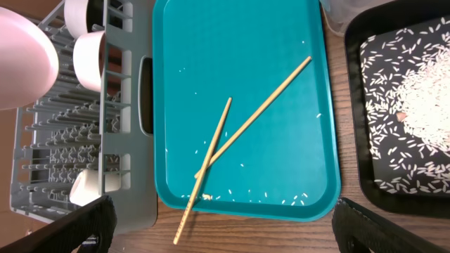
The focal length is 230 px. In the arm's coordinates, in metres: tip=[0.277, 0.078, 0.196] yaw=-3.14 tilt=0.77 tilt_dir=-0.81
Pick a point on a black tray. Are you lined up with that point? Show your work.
Black tray: at (402, 13)
Spot straight below the gripper: (321, 171)
Gap right in the picture ≈ 0.080 m
Gap up in the picture ≈ 0.152 m
Picture right, in the arm's axes = (cos(yaw), sin(yaw)) = (cos(-3.14), sin(-3.14)) = (-1.000, -0.002)
Picture up, in the arm's axes = (-sin(yaw), cos(yaw)) = (0.002, -1.000)
Move = gap right · picture right + gap up · picture up = 0.080 · (-1.000, -0.002) + 0.152 · (0.002, -1.000) = (-0.080, -0.152) m
Target = tip + move = (0.277, 0.078) + (-0.080, -0.152) = (0.197, -0.074) m
Distance to move = √((-0.080)² + (-0.152)²) = 0.172 m
Lined up (within 0.02 m)? 0.172 ≥ 0.02, so no
